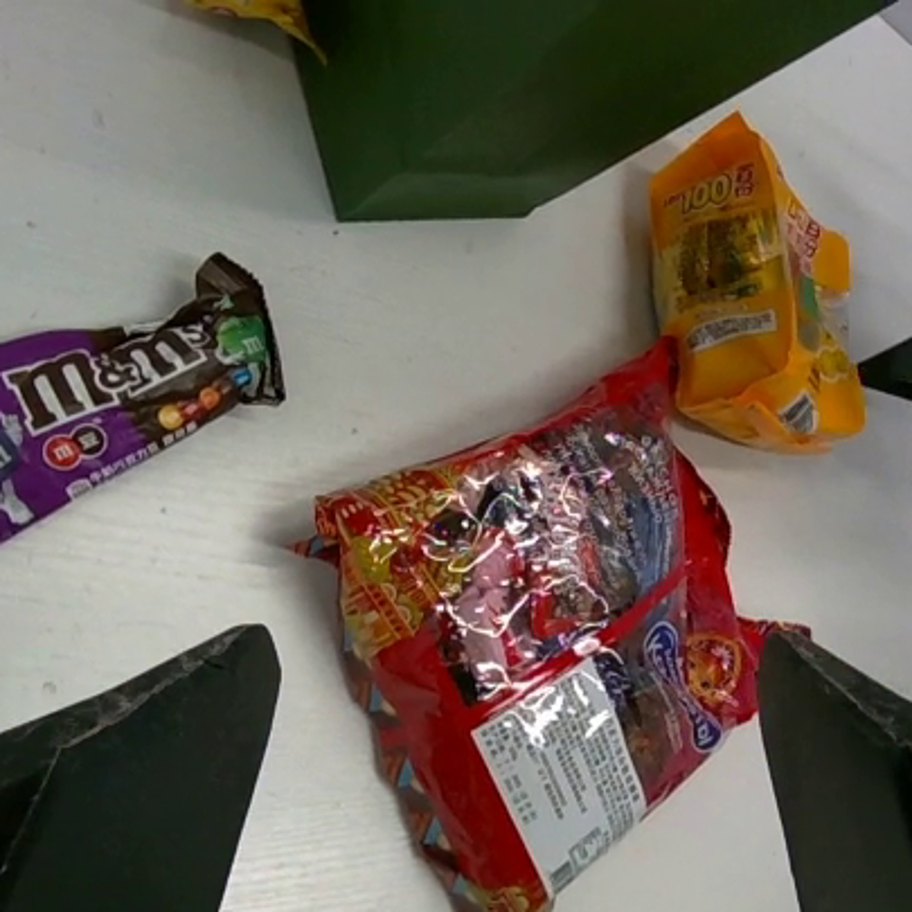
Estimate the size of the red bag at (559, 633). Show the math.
Real span ≈ 17.8 cm
Opposite edges: (476, 447), (642, 816)
Span in pixels = √((642 − 476)² + (816 − 447)²) = 405 px
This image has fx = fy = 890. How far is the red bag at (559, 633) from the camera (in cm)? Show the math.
Depth = focal length × real span / span in pixels = 890 × 17.8 / 405 = 39.1 cm
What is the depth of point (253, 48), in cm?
36.9
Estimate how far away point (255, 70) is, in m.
0.369
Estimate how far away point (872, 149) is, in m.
0.696
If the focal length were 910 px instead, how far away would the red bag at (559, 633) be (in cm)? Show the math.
Depth = focal length × real span / span in pixels = 910 × 17.8 / 405 = 40.0 cm
